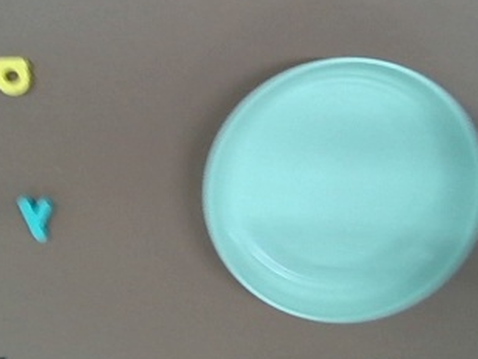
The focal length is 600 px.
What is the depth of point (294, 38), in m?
0.423
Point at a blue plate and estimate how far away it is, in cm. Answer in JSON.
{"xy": [345, 185], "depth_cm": 44.6}
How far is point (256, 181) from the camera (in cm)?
44.4
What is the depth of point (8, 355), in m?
0.500
